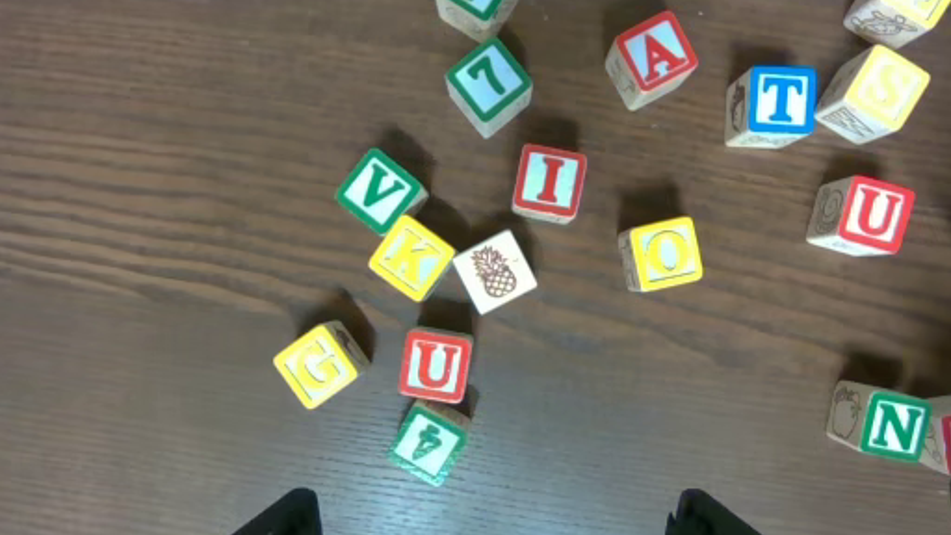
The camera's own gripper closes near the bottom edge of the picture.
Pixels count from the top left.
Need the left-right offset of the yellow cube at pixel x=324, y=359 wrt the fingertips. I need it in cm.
7.7 centimeters to the left, approximately.
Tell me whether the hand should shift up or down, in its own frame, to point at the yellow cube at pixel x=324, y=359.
In the gripper's own frame, pointing straight at the yellow cube at pixel x=324, y=359 requires the gripper to move down.
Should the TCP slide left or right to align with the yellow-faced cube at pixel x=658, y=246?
Right, as far as I can tell.
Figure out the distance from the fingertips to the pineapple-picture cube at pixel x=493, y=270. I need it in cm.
Around 19.0 centimeters, I'd say.
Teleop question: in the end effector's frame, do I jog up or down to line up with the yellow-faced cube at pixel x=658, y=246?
To aim directly at the yellow-faced cube at pixel x=658, y=246, the end effector must shift, in its own frame, down.
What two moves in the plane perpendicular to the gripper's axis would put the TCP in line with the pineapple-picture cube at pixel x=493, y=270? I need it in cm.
It's 0.1 centimeters to the right and 3.4 centimeters down in the gripper's frame.
